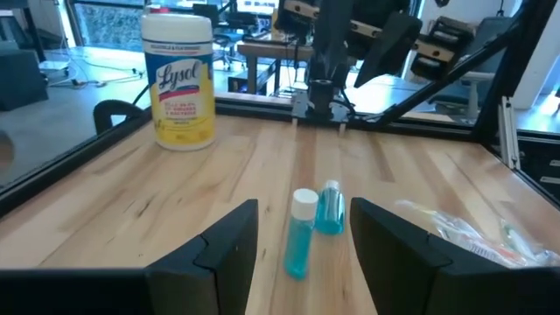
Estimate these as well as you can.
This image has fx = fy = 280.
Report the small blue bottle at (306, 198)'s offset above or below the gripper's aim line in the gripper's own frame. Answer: down 2.4 inches
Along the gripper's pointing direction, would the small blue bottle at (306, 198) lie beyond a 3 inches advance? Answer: yes
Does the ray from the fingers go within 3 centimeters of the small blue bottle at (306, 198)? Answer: no
